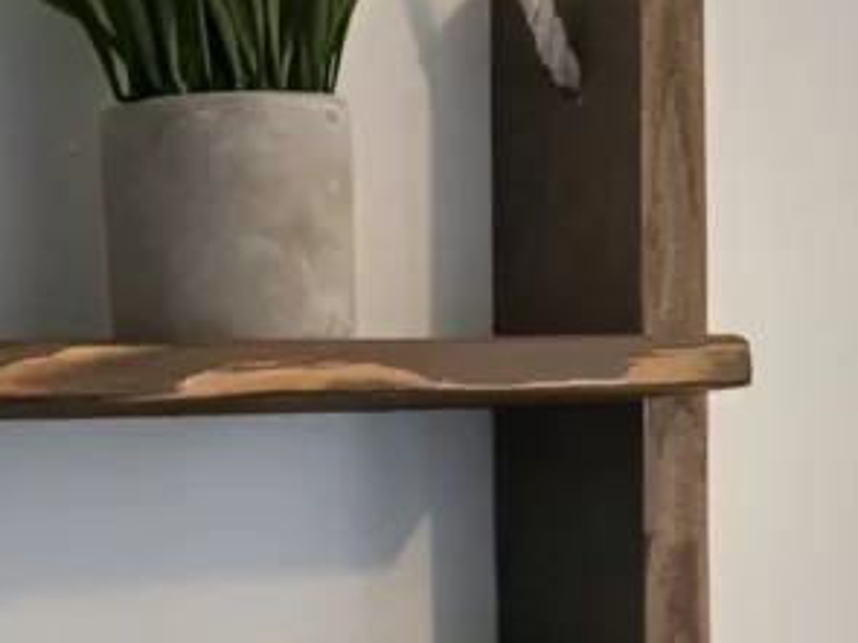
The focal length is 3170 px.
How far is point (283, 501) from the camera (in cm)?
113.7
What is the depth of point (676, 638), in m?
1.134
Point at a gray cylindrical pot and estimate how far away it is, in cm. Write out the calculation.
Position in the image: (231, 216)
Edge pixels: (106, 187), (353, 242)
Apparent size = sqrt((353 - 106)^2 + (242 - 187)^2) = 253 px
True size ≈ 8.0 cm
Depth = focal length * true size / apparent size = 3170 * 8.0 / 253 = 100.2 cm
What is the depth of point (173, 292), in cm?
100.3
